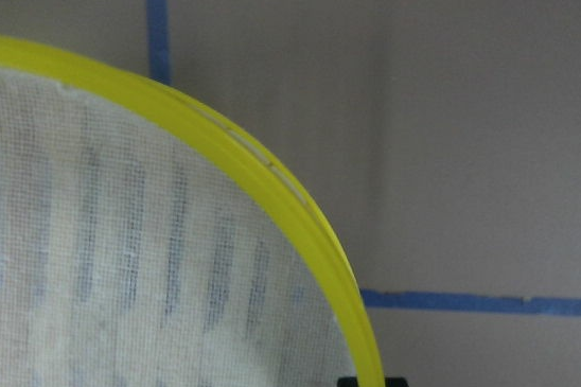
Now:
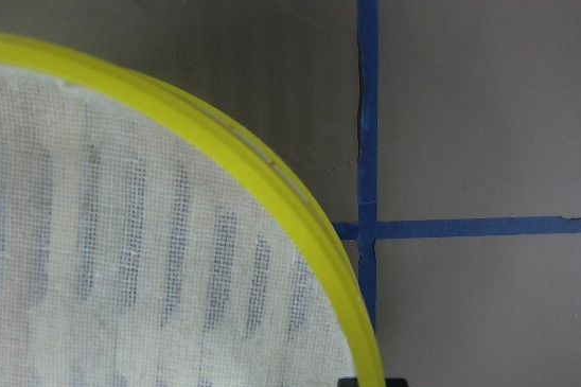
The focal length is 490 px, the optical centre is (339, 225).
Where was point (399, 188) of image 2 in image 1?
hidden
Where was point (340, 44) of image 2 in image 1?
hidden
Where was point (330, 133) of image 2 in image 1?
hidden
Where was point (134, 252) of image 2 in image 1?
moved
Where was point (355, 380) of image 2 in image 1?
moved
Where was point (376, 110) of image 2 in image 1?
hidden
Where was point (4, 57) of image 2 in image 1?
moved
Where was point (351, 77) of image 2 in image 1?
hidden
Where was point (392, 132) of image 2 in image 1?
hidden
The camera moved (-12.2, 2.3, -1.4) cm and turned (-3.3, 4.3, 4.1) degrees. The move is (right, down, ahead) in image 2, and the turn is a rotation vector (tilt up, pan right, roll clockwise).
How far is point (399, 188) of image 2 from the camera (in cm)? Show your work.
In image 1: hidden, so can't triangulate
Depth ~ 26.0 cm
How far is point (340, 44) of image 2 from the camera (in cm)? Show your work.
In image 1: hidden, so can't triangulate
Depth ~ 24.0 cm
